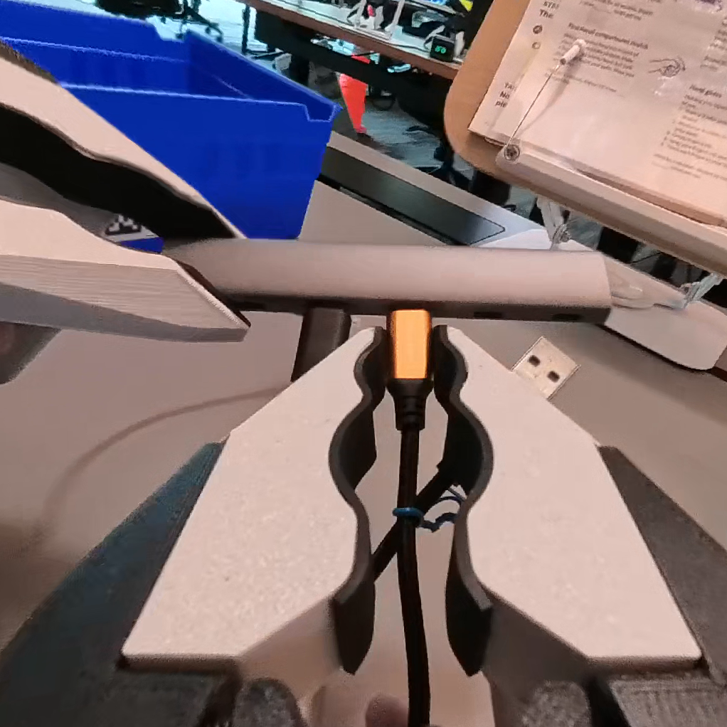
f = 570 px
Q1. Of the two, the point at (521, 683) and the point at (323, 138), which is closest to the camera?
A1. point at (521, 683)

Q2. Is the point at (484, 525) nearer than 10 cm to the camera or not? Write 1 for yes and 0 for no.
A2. 1

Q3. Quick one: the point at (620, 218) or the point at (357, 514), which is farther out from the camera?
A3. point at (620, 218)

